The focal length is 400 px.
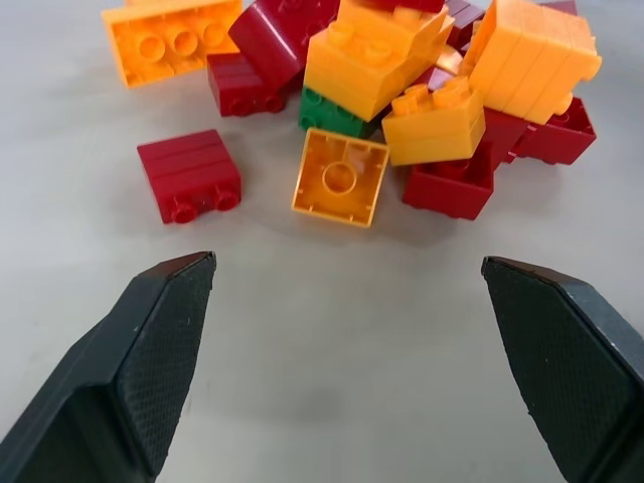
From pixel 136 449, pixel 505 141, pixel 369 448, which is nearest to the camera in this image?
pixel 136 449

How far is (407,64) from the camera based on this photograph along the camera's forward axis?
155 millimetres

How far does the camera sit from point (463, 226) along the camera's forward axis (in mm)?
169

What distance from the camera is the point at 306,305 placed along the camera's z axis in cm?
14.1

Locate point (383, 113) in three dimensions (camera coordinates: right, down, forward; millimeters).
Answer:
(28, -59, 180)

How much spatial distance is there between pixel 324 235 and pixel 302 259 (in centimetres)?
1.4

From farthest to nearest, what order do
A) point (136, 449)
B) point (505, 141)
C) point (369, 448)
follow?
point (505, 141) → point (369, 448) → point (136, 449)

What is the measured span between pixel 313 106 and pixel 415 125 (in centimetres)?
5.2

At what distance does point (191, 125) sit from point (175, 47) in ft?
0.141

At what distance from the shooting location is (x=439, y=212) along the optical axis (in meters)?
0.172

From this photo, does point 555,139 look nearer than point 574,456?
No

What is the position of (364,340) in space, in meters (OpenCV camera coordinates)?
(0.014, 0.033, 0.135)

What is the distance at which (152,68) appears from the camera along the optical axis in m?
0.195

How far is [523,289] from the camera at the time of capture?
0.276 feet

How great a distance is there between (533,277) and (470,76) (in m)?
0.111

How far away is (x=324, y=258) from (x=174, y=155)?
7.3 cm

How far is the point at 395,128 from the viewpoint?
6.02 inches

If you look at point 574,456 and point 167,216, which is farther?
point 167,216

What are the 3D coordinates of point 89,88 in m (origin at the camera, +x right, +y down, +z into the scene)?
(-0.112, -0.075, 0.189)

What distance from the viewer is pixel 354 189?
15.6 centimetres

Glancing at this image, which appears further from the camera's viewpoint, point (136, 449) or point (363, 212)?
point (363, 212)

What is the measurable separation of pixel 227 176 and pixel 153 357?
0.098 metres

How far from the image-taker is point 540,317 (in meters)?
0.077
